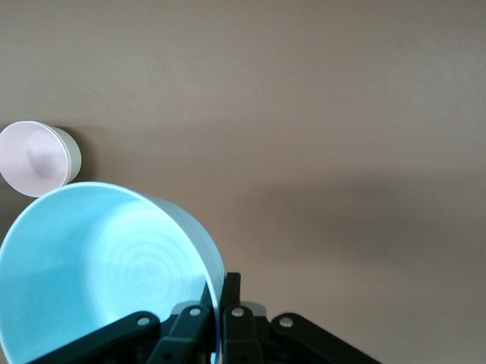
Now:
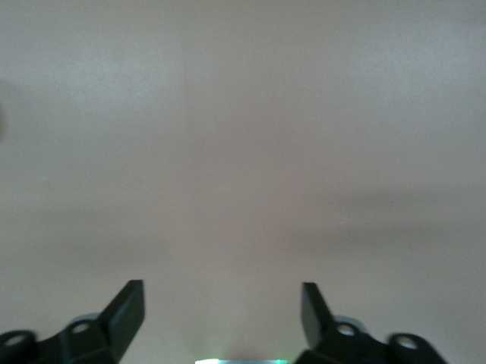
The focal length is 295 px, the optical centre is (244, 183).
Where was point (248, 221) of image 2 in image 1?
[354, 289]
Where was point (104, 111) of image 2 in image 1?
[210, 163]
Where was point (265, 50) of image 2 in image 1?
[399, 110]
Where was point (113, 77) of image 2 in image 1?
[224, 129]
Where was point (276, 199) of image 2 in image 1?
[389, 268]
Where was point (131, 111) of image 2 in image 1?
[240, 165]
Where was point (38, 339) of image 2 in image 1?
on the gripper
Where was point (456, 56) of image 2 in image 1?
out of view
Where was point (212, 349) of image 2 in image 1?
out of view
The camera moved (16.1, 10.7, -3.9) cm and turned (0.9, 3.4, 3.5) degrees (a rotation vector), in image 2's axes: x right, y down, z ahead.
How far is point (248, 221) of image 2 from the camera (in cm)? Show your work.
Same point in image 1: (354, 289)
Lens distortion: small
Without the rotation = (354, 289) rotated by (-0.9, -3.4, -3.5) degrees = (341, 286)
Parallax in x = 341 - 248 = 93 px
Pixels from centre = 341 - 244 = 97 px
Depth = (focal length · move right - pixels from centre · move ahead) / parallax = (295 · 16.1 - 97 · (-3.9)) / 93 = (4749.5 - (-378.3)) / 93 = 5127.8 / 93 = 55.1 cm
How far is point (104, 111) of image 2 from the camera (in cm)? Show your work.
Same point in image 1: (210, 163)
Lens distortion: small
Without the rotation = (210, 163) rotated by (-0.9, -3.4, -3.5) degrees = (191, 170)
Parallax in x = 191 - 104 = 87 px
Pixels from centre = 191 - 244 = -53 px
Depth = (focal length · move right - pixels from centre · move ahead) / parallax = (295 · 16.1 - (-53) · (-3.9)) / 87 = (4749.5 - 206.7) / 87 = 4542.8 / 87 = 52.2 cm
